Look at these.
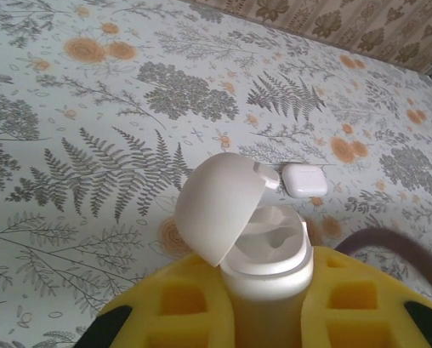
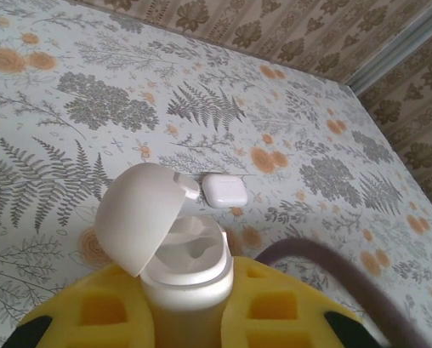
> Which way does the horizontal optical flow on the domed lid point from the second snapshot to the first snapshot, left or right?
right
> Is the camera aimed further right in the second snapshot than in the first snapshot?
yes
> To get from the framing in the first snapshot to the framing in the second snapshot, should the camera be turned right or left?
right
